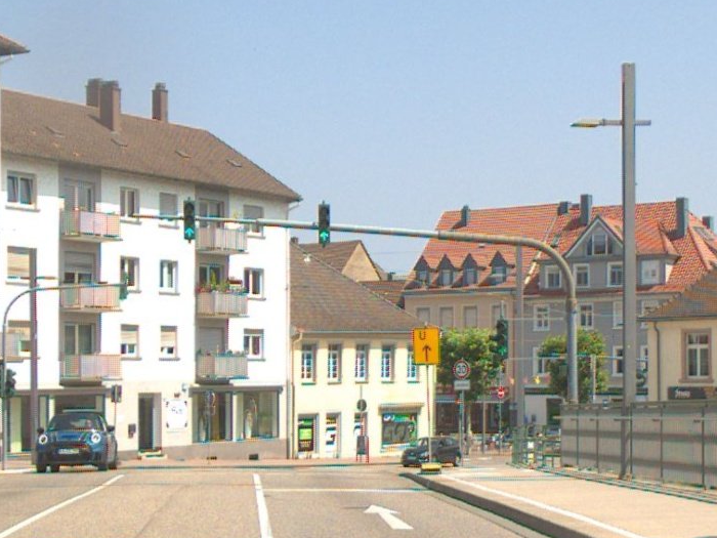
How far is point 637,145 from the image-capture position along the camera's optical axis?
29.5 meters

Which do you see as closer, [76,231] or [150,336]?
[76,231]

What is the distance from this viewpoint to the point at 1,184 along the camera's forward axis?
63577 mm

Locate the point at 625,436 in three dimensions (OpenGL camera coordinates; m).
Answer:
(4.77, -2.84, -29.36)

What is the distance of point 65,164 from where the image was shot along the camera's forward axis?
68710 mm

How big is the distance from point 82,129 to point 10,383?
73.0ft

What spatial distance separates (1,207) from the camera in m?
63.6

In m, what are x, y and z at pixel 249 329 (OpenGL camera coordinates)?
(-5.29, -2.81, -80.01)

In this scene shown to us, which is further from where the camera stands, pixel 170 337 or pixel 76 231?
pixel 170 337

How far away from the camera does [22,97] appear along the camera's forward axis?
7410 centimetres

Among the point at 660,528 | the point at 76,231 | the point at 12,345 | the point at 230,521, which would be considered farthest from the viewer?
the point at 76,231

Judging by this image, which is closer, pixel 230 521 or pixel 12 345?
pixel 230 521

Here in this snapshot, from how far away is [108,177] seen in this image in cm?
7108

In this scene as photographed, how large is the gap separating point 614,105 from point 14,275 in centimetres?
4119

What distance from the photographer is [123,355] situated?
71800 millimetres

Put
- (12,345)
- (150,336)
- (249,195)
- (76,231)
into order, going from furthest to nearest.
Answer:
(249,195) > (150,336) > (76,231) > (12,345)

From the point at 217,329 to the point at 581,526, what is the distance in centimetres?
6058

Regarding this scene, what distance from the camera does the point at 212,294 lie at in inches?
2987

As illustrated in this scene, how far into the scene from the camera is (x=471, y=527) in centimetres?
1984

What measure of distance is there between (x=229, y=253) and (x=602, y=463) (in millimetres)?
47465

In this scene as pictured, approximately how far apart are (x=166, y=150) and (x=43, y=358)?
49.8 ft

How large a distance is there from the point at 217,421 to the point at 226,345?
11.9 ft

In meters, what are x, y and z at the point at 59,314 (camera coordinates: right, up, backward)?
(-12.28, -1.79, -68.05)
